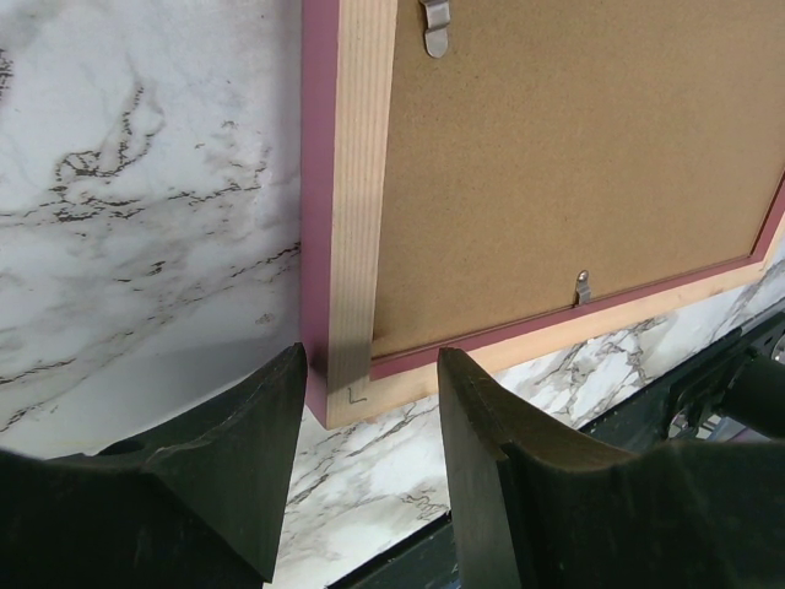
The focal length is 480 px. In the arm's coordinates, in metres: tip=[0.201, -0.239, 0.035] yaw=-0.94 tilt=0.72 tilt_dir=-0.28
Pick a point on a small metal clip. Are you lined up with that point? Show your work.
Small metal clip: at (434, 42)
Spot straight below the gripper: (370, 356)
Gap right in the picture ≈ 0.028 m
Gap up in the picture ≈ 0.089 m
Picture right, in the arm's axes = (cos(yaw), sin(yaw)) = (cos(-0.94), sin(-0.94)) = (0.590, -0.808)
Picture up, in the arm's axes = (-sin(yaw), cos(yaw)) = (0.808, 0.590)
Move = gap right × picture right + gap up × picture up = 0.028 × (0.590, -0.808) + 0.089 × (0.808, 0.590) = (0.088, 0.030) m
New position = tip + move = (0.201, -0.239) + (0.088, 0.030) = (0.289, -0.209) m
Distance to move = √(0.088² + 0.030²) = 0.093 m
Lined up (within 0.02 m)? 0.093 ≥ 0.02, so no
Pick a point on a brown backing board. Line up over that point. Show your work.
Brown backing board: at (604, 138)
Spot straight below the gripper: (370, 356)
Gap right in the picture ≈ 0.113 m
Gap up in the picture ≈ 0.057 m
Picture right, in the arm's axes = (cos(yaw), sin(yaw)) = (cos(-0.94), sin(-0.94)) = (0.590, -0.808)
Picture up, in the arm's axes = (-sin(yaw), cos(yaw)) = (0.808, 0.590)
Move = gap right × picture right + gap up × picture up = 0.113 × (0.590, -0.808) + 0.057 × (0.808, 0.590) = (0.113, -0.058) m
New position = tip + move = (0.201, -0.239) + (0.113, -0.058) = (0.314, -0.297) m
Distance to move = √(0.113² + (-0.058)²) = 0.127 m
Already lined up (within 0.02 m)? 0.127 ≥ 0.02, so no
